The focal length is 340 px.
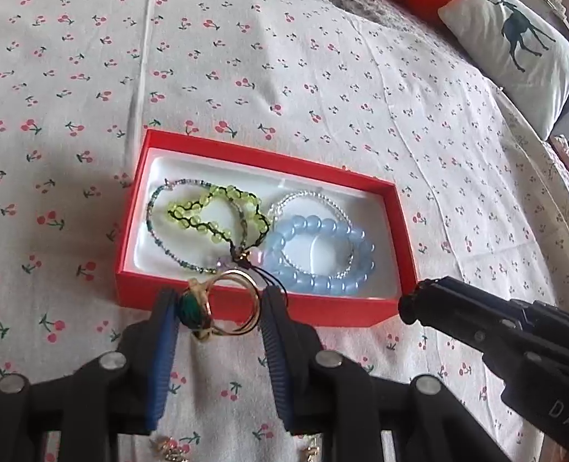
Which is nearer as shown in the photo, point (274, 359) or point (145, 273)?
point (274, 359)

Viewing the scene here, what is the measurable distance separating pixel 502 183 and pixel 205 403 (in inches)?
19.59

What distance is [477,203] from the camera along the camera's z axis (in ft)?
1.28

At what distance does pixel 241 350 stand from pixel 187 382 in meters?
0.04

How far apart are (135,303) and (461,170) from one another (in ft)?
1.37

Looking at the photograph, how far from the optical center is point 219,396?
18.0 cm

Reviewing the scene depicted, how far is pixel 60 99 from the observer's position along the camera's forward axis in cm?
21.7

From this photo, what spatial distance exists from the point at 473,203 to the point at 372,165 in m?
0.17

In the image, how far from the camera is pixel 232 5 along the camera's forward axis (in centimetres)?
33.1

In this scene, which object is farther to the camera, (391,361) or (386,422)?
(391,361)

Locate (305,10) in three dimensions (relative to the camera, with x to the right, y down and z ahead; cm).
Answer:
(4.1, -29.2, 38.7)

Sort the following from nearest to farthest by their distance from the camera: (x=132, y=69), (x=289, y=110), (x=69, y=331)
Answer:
1. (x=69, y=331)
2. (x=132, y=69)
3. (x=289, y=110)

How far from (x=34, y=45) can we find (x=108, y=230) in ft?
0.72

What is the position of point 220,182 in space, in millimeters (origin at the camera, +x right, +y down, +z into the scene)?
(-40, -30, 207)

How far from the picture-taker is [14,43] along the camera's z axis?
0.21 meters

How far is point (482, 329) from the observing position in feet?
0.40

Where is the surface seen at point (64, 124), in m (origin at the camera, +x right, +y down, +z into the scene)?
(-0.166, -0.082, 0.210)

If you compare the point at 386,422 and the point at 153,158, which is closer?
the point at 386,422

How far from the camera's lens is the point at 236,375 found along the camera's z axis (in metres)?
0.19

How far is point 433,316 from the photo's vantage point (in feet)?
0.48

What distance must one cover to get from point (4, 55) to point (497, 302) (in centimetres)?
42.5

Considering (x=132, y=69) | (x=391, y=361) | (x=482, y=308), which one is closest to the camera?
(x=482, y=308)

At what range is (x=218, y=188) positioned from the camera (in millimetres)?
201
